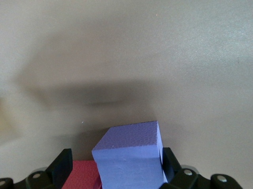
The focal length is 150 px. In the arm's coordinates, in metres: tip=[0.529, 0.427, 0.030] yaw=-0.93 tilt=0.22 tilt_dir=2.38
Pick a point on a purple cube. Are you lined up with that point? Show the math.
Purple cube: pixel (130, 157)
Spot straight below the gripper: (117, 150)
Error right in the picture ≈ 0.019 m
Error up in the picture ≈ 0.009 m, ignoring height (the point only appears below the landing spot because of the viewpoint)
Picture right, in the arm's axes = (cos(yaw), sin(yaw)) = (cos(-0.93), sin(-0.93)) = (0.598, -0.802)
Picture up, in the arm's axes = (-sin(yaw), cos(yaw)) = (0.802, 0.598)
Move = error right × picture right + error up × picture up = 0.019 × (0.598, -0.802) + 0.009 × (0.802, 0.598) = (0.019, -0.010) m
Target = tip + move = (0.529, 0.427) + (0.019, -0.010) = (0.548, 0.417) m
Length of the move = √(0.019² + (-0.010)²) = 0.021 m
Lined up (within 0.02 m)? 0.021 ≥ 0.02, so no
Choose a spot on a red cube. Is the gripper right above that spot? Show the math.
Red cube: pixel (81, 175)
Spot straight below the gripper: (117, 150)
Error right in the picture ≈ -0.046 m
Error up in the picture ≈ -0.036 m
Picture right, in the arm's axes = (cos(yaw), sin(yaw)) = (cos(-0.93), sin(-0.93)) = (0.598, -0.802)
Picture up, in the arm's axes = (-sin(yaw), cos(yaw)) = (0.802, 0.598)
Move = error right × picture right + error up × picture up = -0.046 × (0.598, -0.802) + (-0.036) × (0.802, 0.598) = (-0.056, 0.015) m
Target = tip + move = (0.529, 0.427) + (-0.056, 0.015) = (0.473, 0.442) m
Length of the move = √((-0.056)² + 0.015²) = 0.058 m
Lined up (within 0.02 m)? 0.058 ≥ 0.02, so no
